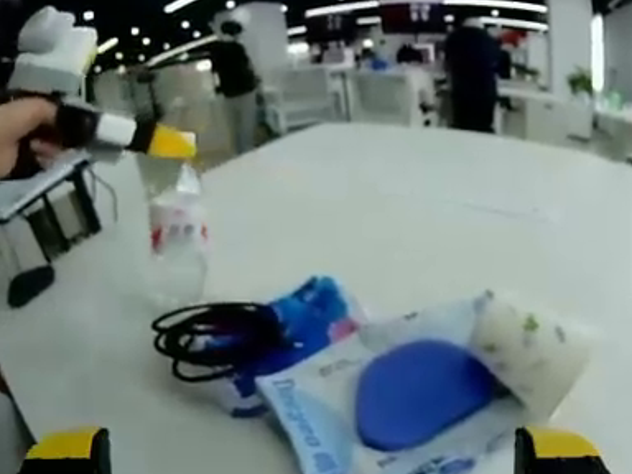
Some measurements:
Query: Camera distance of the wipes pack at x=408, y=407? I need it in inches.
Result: 7.9 in or so.
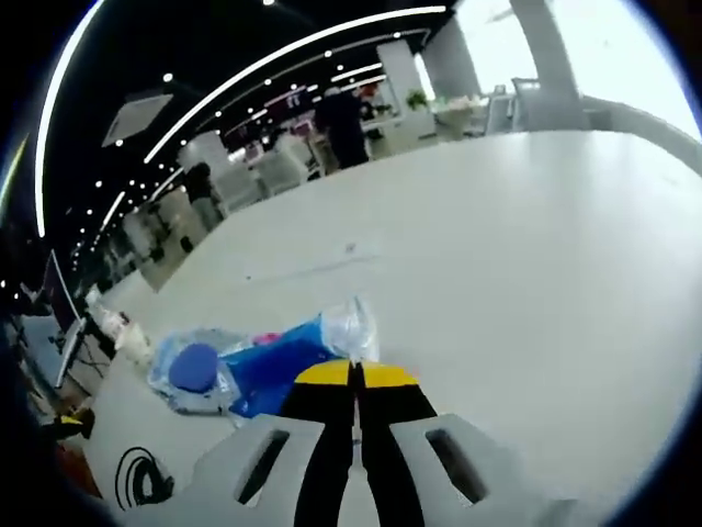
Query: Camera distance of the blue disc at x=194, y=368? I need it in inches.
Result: 8.7 in or so.
